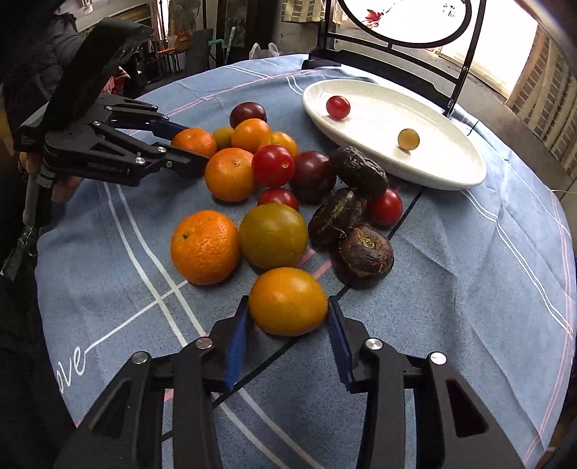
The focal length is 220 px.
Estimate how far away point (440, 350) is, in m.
0.11
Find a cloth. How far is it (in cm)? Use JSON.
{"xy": [453, 284], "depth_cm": 12.5}
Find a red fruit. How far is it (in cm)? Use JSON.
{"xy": [273, 163], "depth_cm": 13.5}
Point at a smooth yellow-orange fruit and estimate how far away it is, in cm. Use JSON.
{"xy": [287, 302], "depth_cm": 9.9}
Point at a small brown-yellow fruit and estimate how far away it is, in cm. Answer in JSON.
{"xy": [409, 139], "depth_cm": 20.4}
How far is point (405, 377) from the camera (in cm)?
6.3
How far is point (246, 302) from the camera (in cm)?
11.1
